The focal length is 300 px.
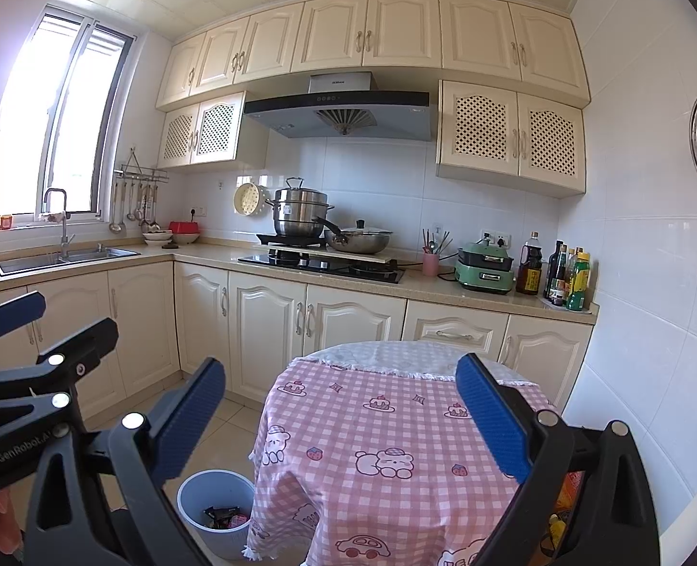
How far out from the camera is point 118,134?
4.194ft

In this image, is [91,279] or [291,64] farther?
[291,64]

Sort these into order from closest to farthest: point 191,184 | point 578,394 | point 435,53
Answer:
point 578,394 → point 435,53 → point 191,184

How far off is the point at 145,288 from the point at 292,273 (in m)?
0.78

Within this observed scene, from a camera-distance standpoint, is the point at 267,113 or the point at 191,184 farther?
the point at 191,184

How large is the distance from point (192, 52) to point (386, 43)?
1.36 meters

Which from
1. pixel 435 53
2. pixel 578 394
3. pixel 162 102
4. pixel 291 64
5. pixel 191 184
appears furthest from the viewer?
pixel 191 184

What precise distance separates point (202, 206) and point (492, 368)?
210.8cm

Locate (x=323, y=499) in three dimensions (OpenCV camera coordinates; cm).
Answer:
(-2.8, 26.1, 28.6)

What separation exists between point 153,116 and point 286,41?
1114mm

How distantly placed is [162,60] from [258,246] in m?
1.65

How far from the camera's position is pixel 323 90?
1.23 meters

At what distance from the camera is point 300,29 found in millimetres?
1136

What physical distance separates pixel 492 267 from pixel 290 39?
5.022 feet

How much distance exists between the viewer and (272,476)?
365 millimetres

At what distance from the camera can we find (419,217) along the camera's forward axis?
5.144 feet

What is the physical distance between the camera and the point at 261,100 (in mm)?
1200

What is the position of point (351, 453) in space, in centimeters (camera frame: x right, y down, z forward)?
(0.6, 23.7, 36.3)

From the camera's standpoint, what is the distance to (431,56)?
3.315 feet

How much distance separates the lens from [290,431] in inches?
15.52

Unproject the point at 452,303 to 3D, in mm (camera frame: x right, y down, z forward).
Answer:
(386, 76, 1049)

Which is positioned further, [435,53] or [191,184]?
[191,184]

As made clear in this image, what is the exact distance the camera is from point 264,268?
1238 millimetres
